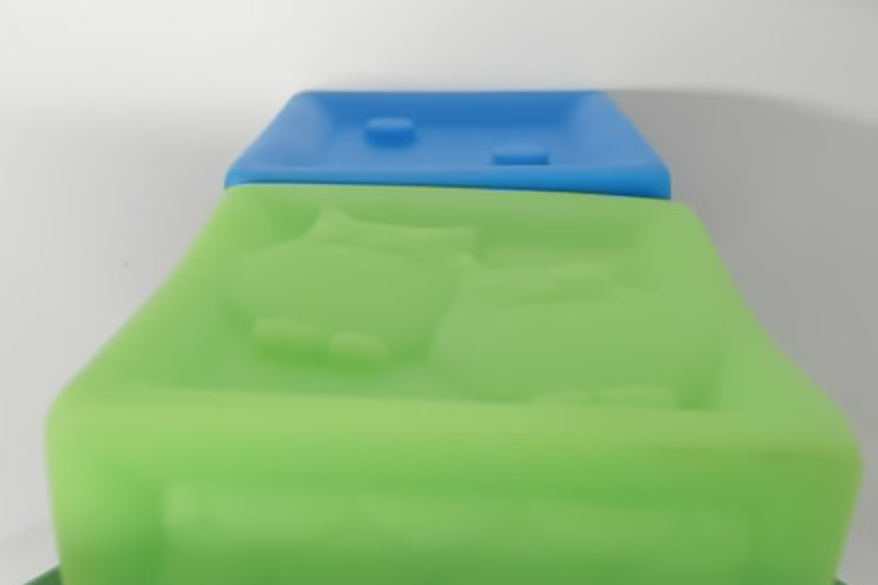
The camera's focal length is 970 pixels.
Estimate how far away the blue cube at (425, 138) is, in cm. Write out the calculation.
True span ≈ 5.3 cm
Opposite edges: (262, 134), (646, 144)
Span in the image = √((646 − 262)² + (144 − 134)²) = 384 px
Depth = focal length × true span / span in the image = 970 × 5.3 / 384 = 13.4 cm
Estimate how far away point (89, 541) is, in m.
0.072
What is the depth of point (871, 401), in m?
0.181
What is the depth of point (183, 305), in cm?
8.2
